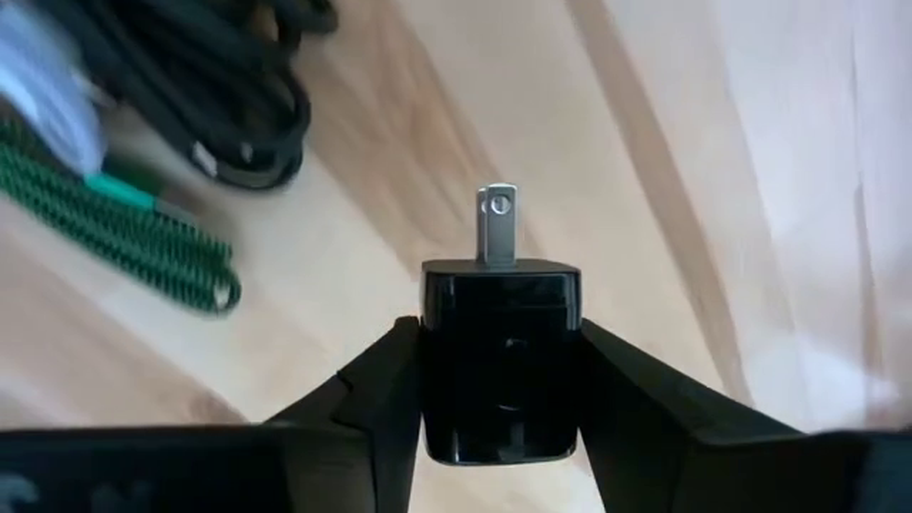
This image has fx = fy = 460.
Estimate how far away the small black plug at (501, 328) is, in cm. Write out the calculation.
Real span: about 5.5 cm
Edges: (501, 184), (501, 463)
Span in the image = 463 - 184 = 279 px
Distance from the camera = focal length * real span / span in the image = 460 * 5.5 / 279 = 9.1 cm
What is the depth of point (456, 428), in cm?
8.7
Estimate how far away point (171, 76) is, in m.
0.11
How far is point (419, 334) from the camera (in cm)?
9.5
